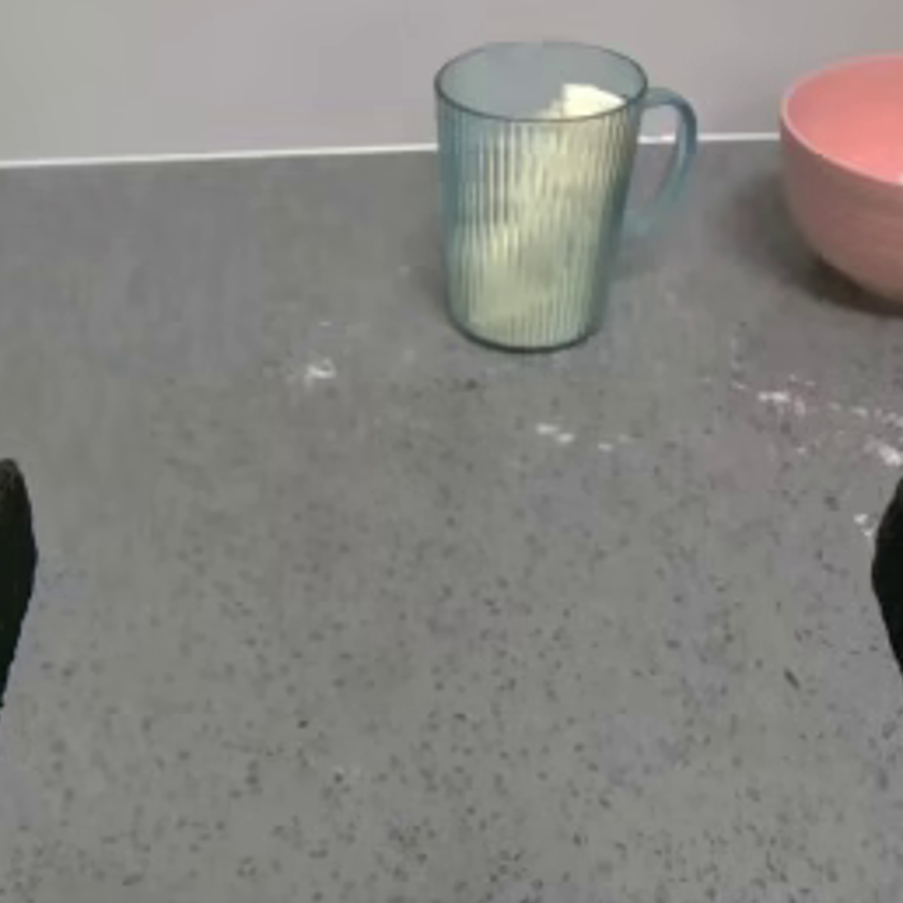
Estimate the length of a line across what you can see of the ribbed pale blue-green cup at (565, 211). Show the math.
Real size ≈ 12.5 cm
Opposite edges: (565, 43), (565, 344)
Size in the image = 344 - 43 = 301 px
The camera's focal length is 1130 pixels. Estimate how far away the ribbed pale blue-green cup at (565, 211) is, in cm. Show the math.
Distance from the camera = focal length * real size / size in the image = 1130 * 12.5 / 301 = 46.9 cm
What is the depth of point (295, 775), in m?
0.343
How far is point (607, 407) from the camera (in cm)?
46.8
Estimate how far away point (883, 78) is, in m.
0.524
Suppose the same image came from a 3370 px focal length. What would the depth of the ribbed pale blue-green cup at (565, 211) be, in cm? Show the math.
Distance from the camera = focal length * real size / size in the image = 3370 * 12.5 / 301 = 140.0 cm
